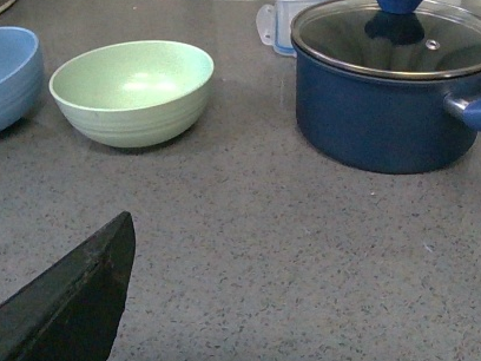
The distance from the fingertips to the green bowl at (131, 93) is 37.7 centimeters.
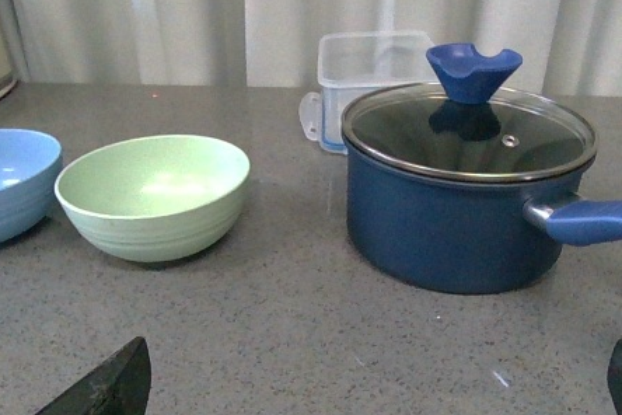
The distance from the fingertips to the green bowl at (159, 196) is 37.5 centimeters.
